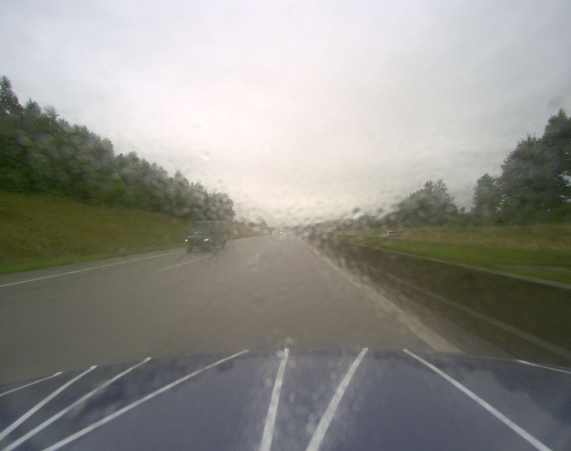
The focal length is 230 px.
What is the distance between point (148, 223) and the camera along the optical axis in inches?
1338

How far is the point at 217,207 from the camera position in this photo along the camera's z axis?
259 ft

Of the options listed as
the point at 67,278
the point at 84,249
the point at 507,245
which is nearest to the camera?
the point at 67,278

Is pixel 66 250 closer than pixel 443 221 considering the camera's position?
Yes

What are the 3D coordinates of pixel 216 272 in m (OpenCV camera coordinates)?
(-2.84, 1.96, 9.52)

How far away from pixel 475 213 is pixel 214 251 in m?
60.6

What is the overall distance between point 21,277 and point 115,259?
609 centimetres

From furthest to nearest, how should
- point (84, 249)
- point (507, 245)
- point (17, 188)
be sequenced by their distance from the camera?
point (507, 245)
point (17, 188)
point (84, 249)

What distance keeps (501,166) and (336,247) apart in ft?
194

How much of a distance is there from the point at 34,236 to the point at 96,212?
43.1 feet

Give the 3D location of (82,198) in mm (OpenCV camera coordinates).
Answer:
(-26146, -3440, 30148)

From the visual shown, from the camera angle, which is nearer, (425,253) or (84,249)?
(425,253)

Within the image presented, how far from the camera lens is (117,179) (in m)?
38.9

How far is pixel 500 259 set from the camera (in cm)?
537

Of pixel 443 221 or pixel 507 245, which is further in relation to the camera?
pixel 443 221

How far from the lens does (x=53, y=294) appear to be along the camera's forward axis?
22.2 feet

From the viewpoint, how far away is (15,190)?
22543 millimetres

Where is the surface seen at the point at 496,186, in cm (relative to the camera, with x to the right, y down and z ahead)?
(4473, -827, 4903)

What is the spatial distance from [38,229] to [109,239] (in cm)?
506

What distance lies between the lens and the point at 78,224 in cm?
2140

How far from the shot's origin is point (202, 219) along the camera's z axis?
2518 inches

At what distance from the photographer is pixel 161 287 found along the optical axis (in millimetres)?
7149

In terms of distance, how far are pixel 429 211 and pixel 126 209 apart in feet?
235
